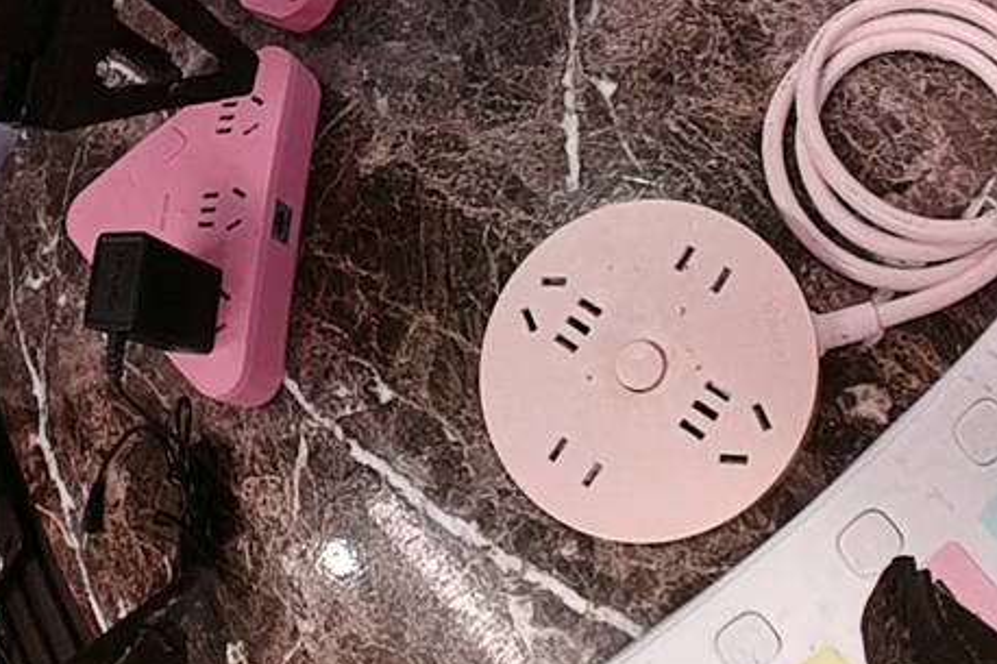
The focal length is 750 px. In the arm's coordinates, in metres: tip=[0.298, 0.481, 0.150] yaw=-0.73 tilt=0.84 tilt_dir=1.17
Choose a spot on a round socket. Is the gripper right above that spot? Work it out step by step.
Round socket: pixel (647, 366)
Spot straight below the gripper: (699, 545)
Error right in the picture ≈ -0.008 m
Error up in the picture ≈ 0.053 m
Picture right, in the arm's axes = (cos(yaw), sin(yaw)) = (cos(-0.73), sin(-0.73)) = (0.745, -0.667)
Picture up, in the arm's axes = (-sin(yaw), cos(yaw)) = (0.667, 0.745)
Move = error right × picture right + error up × picture up = -0.008 × (0.745, -0.667) + 0.053 × (0.667, 0.745) = (0.029, 0.045) m
Target = tip + move = (0.298, 0.481) + (0.029, 0.045) = (0.327, 0.526) m
Distance to move = √(0.029² + 0.045²) = 0.054 m
Lined up (within 0.02 m)? 0.054 ≥ 0.02, so no
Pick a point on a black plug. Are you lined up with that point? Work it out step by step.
Black plug: pixel (151, 292)
Spot straight below the gripper: (699, 545)
Error right in the picture ≈ -0.168 m
Error up in the picture ≈ 0.078 m
Picture right, in the arm's axes = (cos(yaw), sin(yaw)) = (cos(-0.73), sin(-0.73)) = (0.745, -0.667)
Picture up, in the arm's axes = (-sin(yaw), cos(yaw)) = (0.667, 0.745)
Move = error right × picture right + error up × picture up = -0.168 × (0.745, -0.667) + 0.078 × (0.667, 0.745) = (-0.073, 0.170) m
Target = tip + move = (0.298, 0.481) + (-0.073, 0.170) = (0.225, 0.651) m
Distance to move = √((-0.073)² + 0.170²) = 0.185 m
Lined up (within 0.02 m)? 0.185 ≥ 0.02, so no
